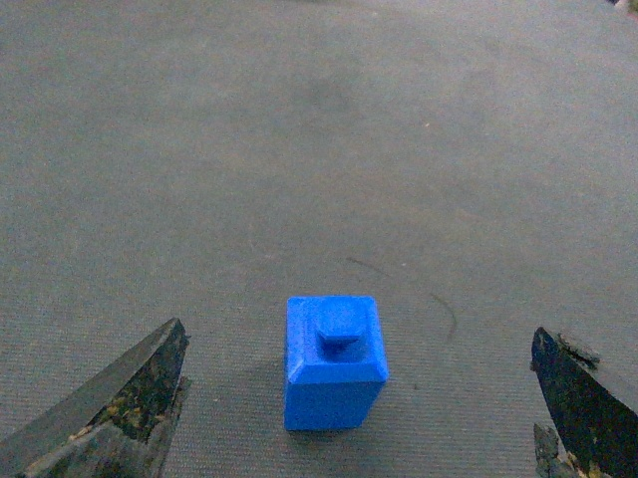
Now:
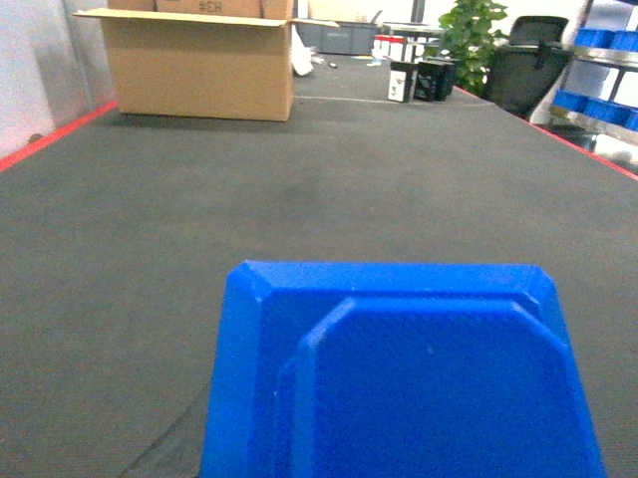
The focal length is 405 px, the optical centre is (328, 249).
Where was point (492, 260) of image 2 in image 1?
[592, 222]
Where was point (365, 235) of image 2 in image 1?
[417, 166]
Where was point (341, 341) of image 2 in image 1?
moved
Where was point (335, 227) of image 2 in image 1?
[376, 150]
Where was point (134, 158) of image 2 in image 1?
[111, 21]
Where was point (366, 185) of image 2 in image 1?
[419, 89]
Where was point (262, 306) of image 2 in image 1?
moved
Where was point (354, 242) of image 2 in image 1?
[402, 176]
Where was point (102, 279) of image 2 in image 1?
[41, 207]
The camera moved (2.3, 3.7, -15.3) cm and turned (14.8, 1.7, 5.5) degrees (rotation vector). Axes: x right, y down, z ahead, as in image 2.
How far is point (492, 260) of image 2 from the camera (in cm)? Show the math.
Match in image 1: (592, 222)
Lens distortion: small
With the camera's turn undone = (592, 222) rotated by (-14.8, -1.7, -5.5) degrees = (579, 302)
Disparity in x = 579 - 492 = 87 px
Pixels from centre = 579 - 328 = 251 px
Depth = (focal length * move right - pixels from centre * move ahead) / disparity = (405 * 2.3 - 251 * (-15.3)) / 87 = (931.5 - (-3840.3)) / 87 = 4771.8 / 87 = 54.8 cm
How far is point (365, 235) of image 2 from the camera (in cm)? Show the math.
Match in image 1: (417, 166)
Lens distortion: small
With the camera's turn undone = (417, 166) rotated by (-14.8, -1.7, -5.5) degrees = (400, 264)
Disparity in x = 400 - 365 = 35 px
Pixels from centre = 400 - 328 = 72 px
Depth = (focal length * move right - pixels from centre * move ahead) / disparity = (405 * 2.3 - 72 * (-15.3)) / 35 = (931.5 - (-1101.6)) / 35 = 2033.1 / 35 = 58.1 cm
